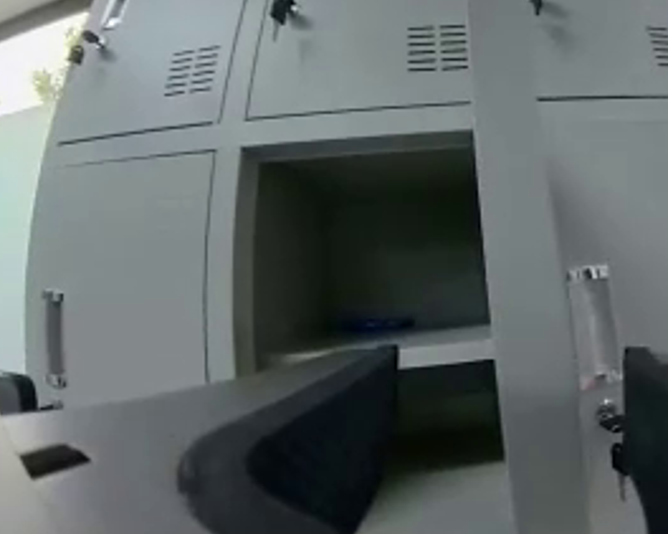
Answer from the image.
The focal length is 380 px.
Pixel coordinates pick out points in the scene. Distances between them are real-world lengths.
Input: Calculate the distance from the point at (x=380, y=178) to the point at (x=456, y=418). Reply in plain English.
Output: About 47.4 cm, straight-line.
Input: Could you estimate how far the point at (x=664, y=347) is from the camera? Reply in plain English.
Output: Roughly 26.6 cm from the viewpoint.
Input: Please report how much more distance separates the camera from the point at (x=385, y=302) than from the point at (x=380, y=178). Reply in plain English.
Output: The point at (x=385, y=302) is farther by 20.8 cm.
Input: Is the point at (x=545, y=340) or the point at (x=411, y=107) the nearer one? Reply in plain English.
Output: The point at (x=545, y=340) is in front.
Input: Farther one, the point at (x=661, y=223) or the point at (x=456, y=418)? Reply in plain English.
Output: I think the point at (x=456, y=418).
Input: What is the true 3D distance from the point at (x=664, y=347) to the point at (x=661, y=223)? Reply in plain English.
Output: Close to 12.1 cm.
